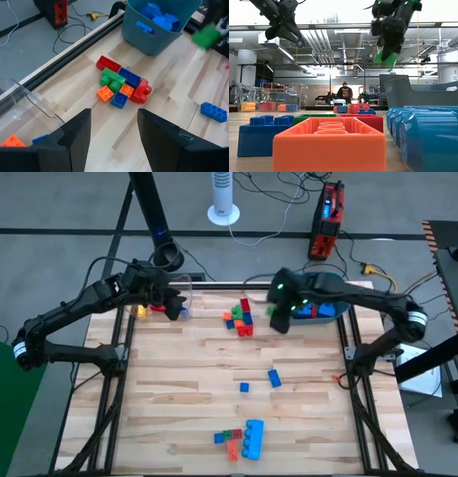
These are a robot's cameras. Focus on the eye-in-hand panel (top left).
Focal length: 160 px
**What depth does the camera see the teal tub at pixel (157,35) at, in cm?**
43.9 centimetres

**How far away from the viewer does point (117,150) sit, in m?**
0.347 metres

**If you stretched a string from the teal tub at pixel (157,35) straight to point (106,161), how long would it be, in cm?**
34.8 centimetres

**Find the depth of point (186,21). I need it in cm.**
53.2 centimetres

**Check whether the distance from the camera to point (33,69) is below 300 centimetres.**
yes

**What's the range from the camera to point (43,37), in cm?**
148.8 centimetres

